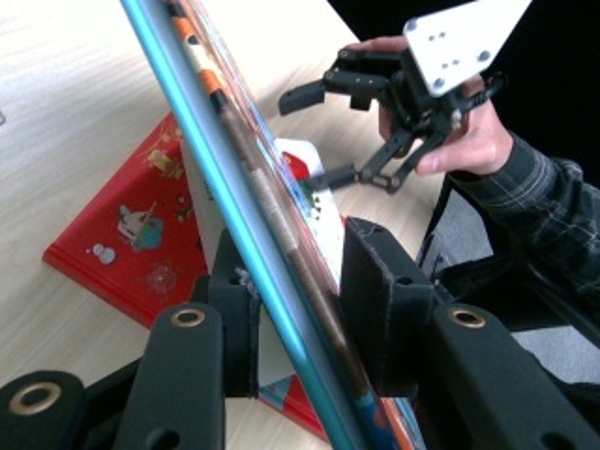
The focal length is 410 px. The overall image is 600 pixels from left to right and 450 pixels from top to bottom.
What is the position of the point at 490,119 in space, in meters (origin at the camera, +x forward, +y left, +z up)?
(0.339, -0.151, 0.085)

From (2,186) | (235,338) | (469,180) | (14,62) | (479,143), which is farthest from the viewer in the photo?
(469,180)

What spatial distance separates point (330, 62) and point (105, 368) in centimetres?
39.9

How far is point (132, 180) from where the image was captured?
25.7 centimetres

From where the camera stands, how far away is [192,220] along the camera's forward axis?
0.276 m

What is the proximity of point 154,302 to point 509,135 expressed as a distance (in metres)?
0.323

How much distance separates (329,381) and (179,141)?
0.825 ft

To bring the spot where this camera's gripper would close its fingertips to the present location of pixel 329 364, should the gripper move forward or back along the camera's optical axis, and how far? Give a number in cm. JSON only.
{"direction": "back", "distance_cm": 3.6}

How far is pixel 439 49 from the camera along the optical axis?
272 millimetres

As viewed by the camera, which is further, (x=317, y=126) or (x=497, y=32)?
(x=317, y=126)

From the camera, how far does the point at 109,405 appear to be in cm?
6.0

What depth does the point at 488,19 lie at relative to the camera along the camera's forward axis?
10.19 inches

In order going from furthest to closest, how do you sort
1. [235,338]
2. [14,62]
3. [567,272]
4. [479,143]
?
[567,272] → [479,143] → [14,62] → [235,338]

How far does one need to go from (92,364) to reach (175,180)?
0.420 feet

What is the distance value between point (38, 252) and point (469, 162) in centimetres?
31.3

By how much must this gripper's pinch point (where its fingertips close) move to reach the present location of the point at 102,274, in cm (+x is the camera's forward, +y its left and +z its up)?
(11.2, 11.4, -2.1)

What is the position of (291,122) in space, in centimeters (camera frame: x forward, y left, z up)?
(39.4, 0.9, 9.9)

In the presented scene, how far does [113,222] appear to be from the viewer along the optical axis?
24.0 centimetres

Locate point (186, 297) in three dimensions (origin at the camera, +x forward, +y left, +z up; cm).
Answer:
(25.4, 7.3, -4.6)

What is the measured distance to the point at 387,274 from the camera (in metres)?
0.077

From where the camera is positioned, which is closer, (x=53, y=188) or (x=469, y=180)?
(x=53, y=188)

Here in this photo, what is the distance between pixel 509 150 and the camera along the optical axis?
0.367m

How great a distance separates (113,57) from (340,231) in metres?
0.223

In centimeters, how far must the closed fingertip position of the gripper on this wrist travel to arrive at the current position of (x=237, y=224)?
4.0

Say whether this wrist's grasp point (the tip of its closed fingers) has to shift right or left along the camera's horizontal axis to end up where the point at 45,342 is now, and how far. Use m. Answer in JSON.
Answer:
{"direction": "left", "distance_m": 0.136}

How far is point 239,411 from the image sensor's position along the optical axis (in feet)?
0.853

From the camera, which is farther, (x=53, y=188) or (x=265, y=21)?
(x=265, y=21)
